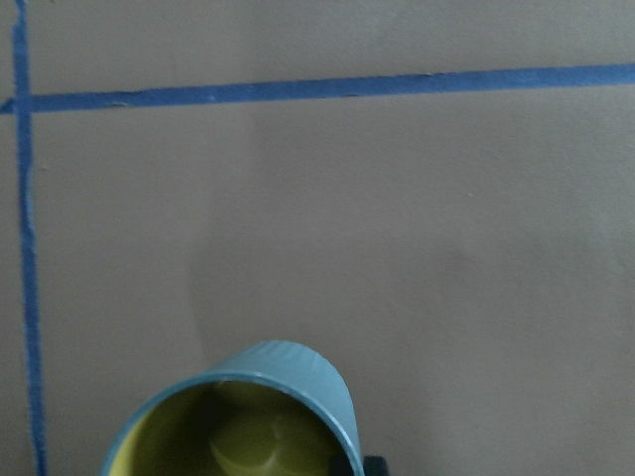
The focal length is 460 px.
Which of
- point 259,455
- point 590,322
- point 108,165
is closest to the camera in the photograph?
point 259,455

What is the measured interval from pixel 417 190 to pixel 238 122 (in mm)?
105

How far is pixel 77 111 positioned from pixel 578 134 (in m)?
0.274

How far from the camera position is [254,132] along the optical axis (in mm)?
253

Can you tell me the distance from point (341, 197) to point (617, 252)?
0.145m

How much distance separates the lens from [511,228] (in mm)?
240

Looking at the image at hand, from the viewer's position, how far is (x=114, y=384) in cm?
26.7

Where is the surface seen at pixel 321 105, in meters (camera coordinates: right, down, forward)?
(0.002, -0.071, 0.249)

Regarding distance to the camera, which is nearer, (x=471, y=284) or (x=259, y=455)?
(x=259, y=455)

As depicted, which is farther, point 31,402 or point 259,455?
point 31,402

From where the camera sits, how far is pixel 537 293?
9.45 inches

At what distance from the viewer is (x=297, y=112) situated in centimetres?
25.0

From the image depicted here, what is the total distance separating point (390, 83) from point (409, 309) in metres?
0.122

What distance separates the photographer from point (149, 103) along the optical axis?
259 millimetres

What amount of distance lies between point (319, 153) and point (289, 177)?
0.070 feet

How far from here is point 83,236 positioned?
0.872 ft

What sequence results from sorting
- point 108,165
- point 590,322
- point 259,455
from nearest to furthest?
point 259,455 → point 590,322 → point 108,165

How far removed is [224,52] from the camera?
0.254 metres

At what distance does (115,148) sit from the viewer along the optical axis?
0.860 feet

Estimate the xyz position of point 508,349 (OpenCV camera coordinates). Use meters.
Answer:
(0.100, 0.060, 0.242)

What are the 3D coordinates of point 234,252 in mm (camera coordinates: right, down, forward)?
(-47, 9, 257)

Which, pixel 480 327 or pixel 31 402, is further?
pixel 31 402

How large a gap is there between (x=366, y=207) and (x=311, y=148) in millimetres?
44
